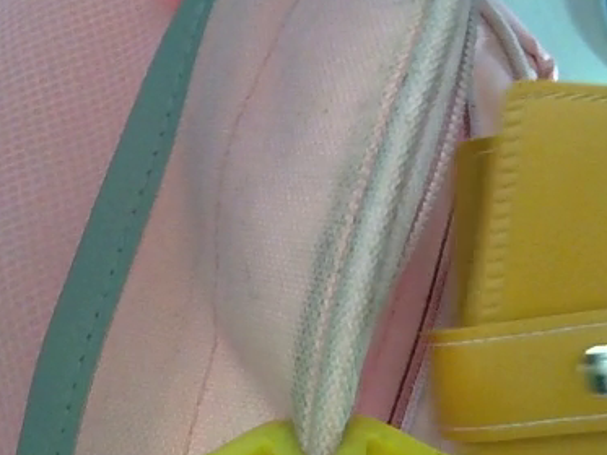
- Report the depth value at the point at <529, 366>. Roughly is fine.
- 12 cm
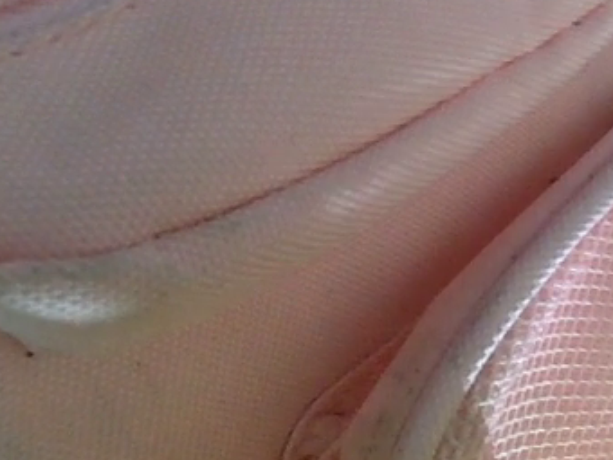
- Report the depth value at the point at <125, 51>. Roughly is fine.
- 8 cm
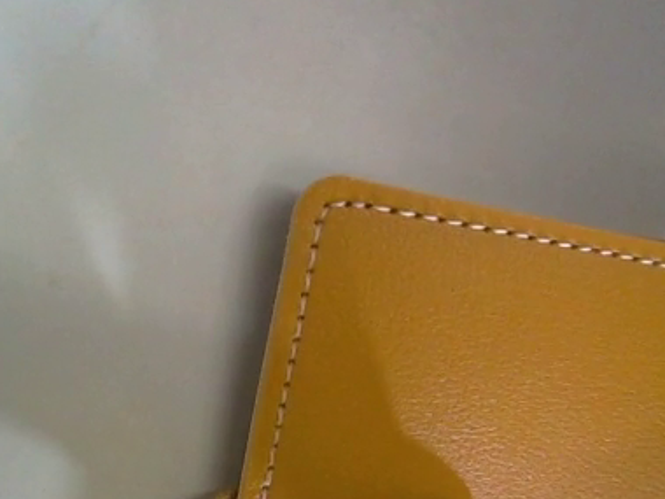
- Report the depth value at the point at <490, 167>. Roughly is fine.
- 10 cm
